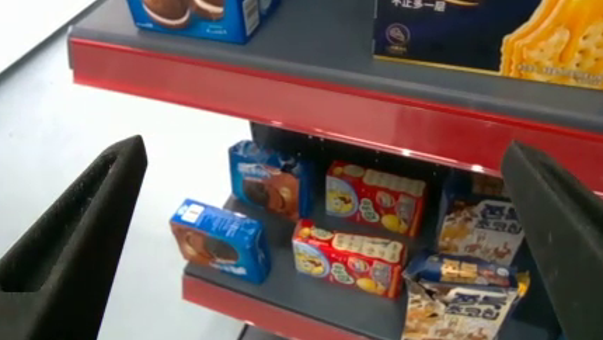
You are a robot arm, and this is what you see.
- the spot at column 156, row 58 z-depth: 36 cm
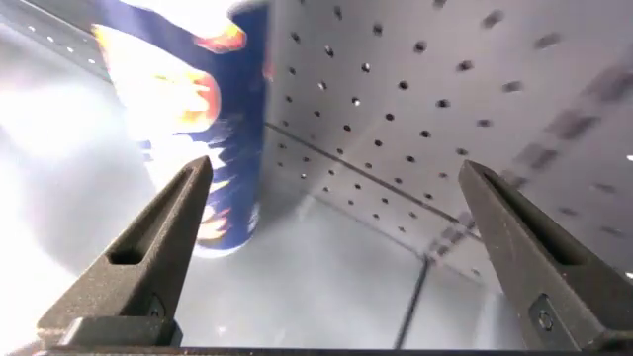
- the spot at column 435, row 265 z-depth: 27 cm
